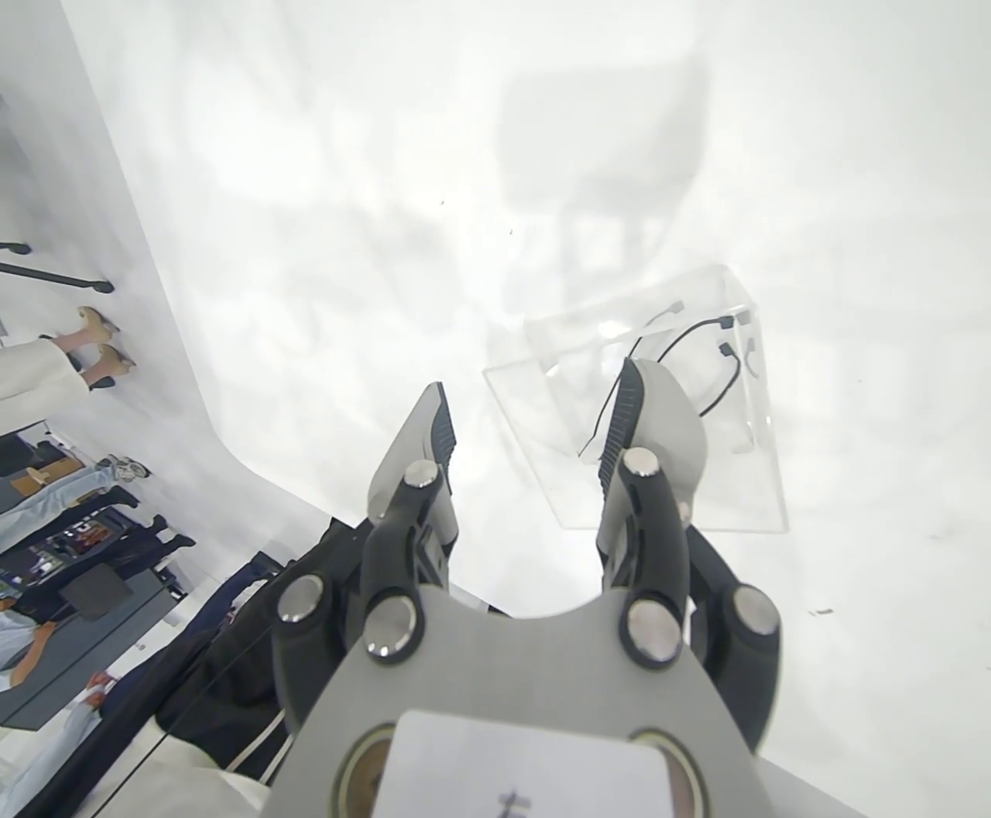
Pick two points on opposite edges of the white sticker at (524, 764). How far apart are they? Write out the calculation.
True size: about 3.7 cm
Edge pixels: (386, 764), (665, 764)
Apparent size = 665 - 386 = 279 px
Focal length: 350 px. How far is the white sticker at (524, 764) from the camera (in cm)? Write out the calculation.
Depth = focal length * true size / apparent size = 350 * 3.7 / 279 = 4.6 cm
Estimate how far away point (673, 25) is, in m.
0.100
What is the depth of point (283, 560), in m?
2.347
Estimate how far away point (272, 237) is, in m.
0.186
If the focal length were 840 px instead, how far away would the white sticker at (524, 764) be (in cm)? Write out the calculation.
Depth = focal length * true size / apparent size = 840 * 3.7 / 279 = 11.1 cm
